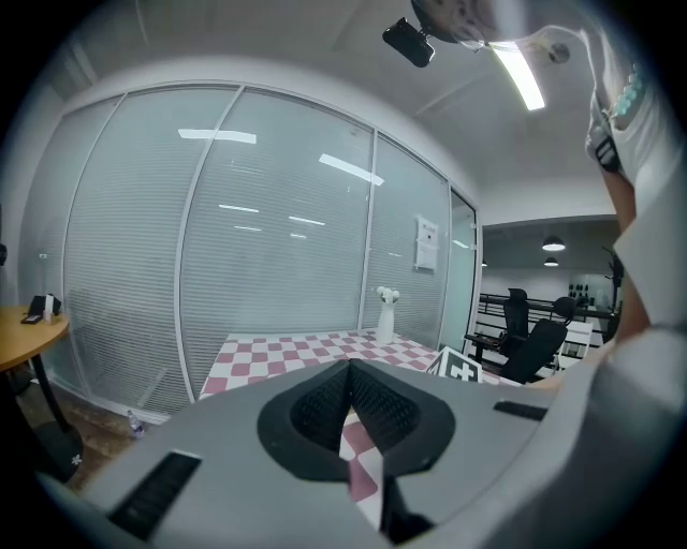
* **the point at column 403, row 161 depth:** 1.22 meters
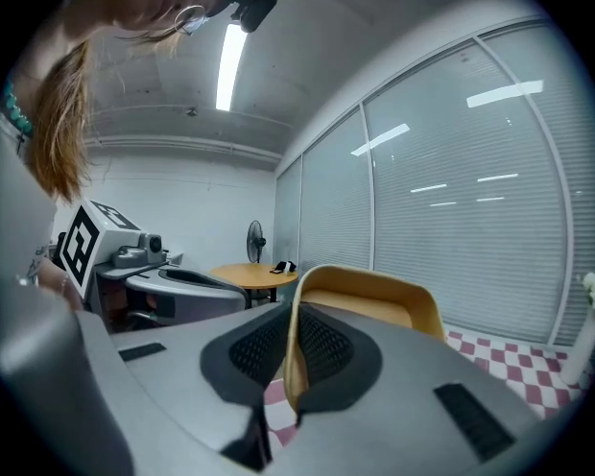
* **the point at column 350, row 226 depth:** 1.10 meters
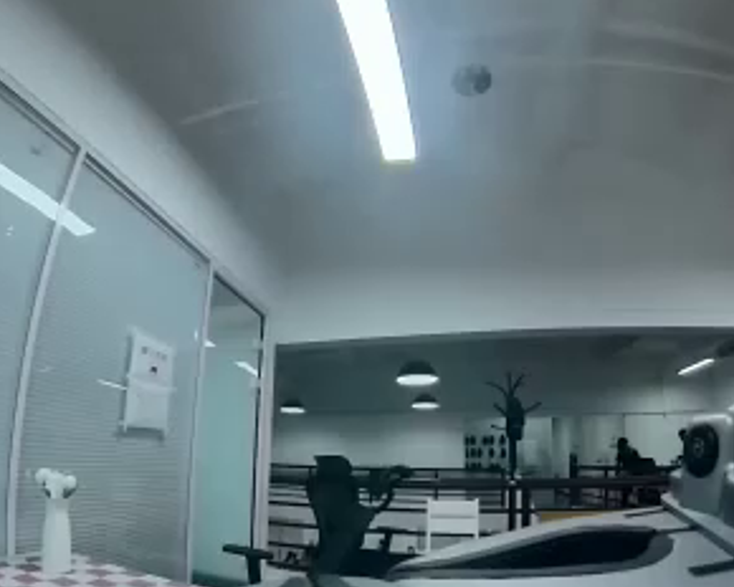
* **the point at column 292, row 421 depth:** 4.30 meters
